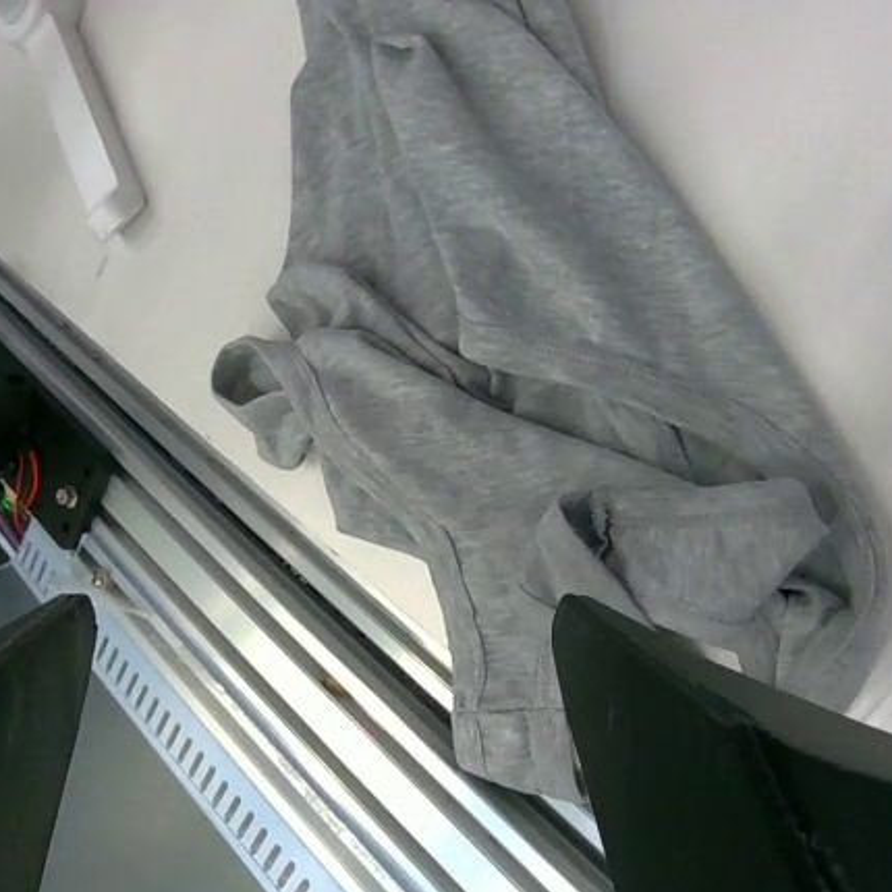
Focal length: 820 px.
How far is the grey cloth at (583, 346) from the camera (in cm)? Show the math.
Physical size ≈ 17.4 cm
Opposite edges: (332, 504), (721, 260)
Size in the image = √((721 − 332)² + (504 − 260)²) = 459 px
Depth = focal length × physical size / size in the image = 820 × 17.4 / 459 = 31.1 cm
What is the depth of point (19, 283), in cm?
56.9
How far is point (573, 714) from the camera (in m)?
0.14
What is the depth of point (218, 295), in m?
0.43
